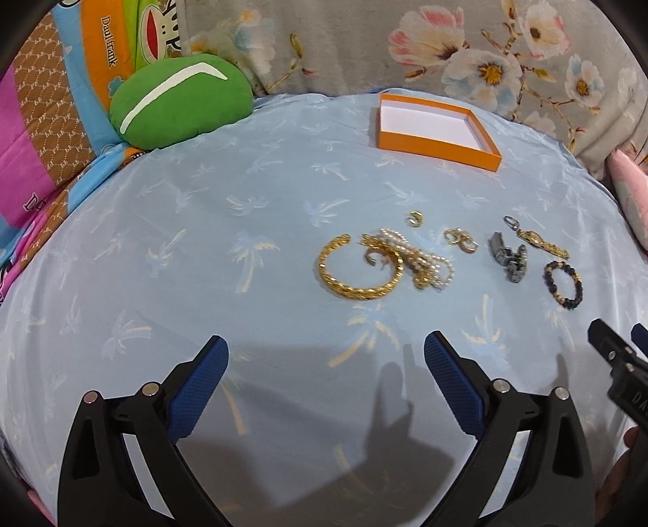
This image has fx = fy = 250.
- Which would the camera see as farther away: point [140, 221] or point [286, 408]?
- Point [140, 221]
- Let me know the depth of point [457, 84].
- 43.6 cm
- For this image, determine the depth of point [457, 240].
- 19.9 cm
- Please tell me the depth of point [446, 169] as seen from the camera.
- 30.8 cm
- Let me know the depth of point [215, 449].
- 9.4 cm
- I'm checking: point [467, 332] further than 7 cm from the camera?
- Yes
